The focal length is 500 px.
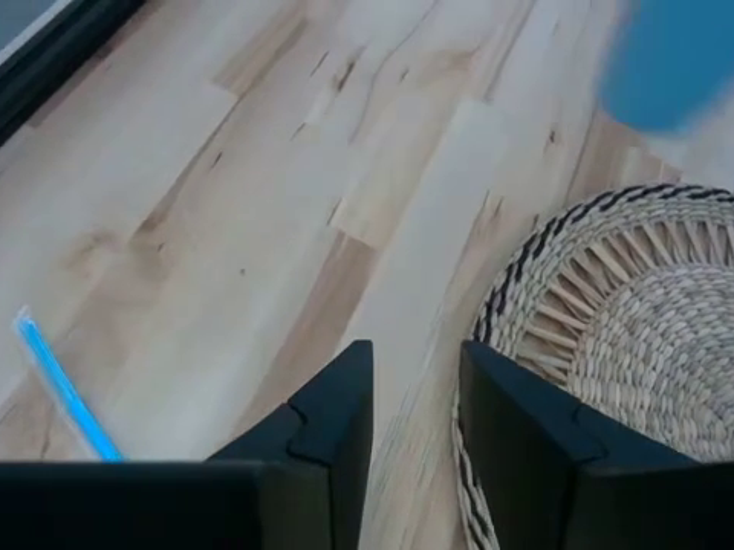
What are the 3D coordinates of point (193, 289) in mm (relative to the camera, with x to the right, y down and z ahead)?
(-101, 9, 290)

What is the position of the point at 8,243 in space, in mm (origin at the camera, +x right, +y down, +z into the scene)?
(-205, -18, 284)

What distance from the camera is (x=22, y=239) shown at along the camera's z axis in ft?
0.94

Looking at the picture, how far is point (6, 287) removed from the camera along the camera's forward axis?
0.903 ft

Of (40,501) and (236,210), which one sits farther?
(236,210)

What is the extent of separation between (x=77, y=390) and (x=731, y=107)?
1.750 feet

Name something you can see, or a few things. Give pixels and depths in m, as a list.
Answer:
- thin light blue plastic utensil (64, 388): 0.258 m

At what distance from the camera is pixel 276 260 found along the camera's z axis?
302 mm

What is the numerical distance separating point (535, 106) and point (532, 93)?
12 millimetres

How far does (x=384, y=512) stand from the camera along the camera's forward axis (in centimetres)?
26.3

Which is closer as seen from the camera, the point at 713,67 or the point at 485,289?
the point at 485,289

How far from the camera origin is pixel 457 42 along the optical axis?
391 millimetres

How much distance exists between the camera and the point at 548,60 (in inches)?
15.79

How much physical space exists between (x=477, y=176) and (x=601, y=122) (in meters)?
0.12

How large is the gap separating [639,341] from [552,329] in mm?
59

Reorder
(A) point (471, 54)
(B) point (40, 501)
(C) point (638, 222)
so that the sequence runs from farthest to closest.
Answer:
(A) point (471, 54) > (C) point (638, 222) > (B) point (40, 501)

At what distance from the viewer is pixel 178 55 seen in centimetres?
34.4

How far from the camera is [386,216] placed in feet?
1.06
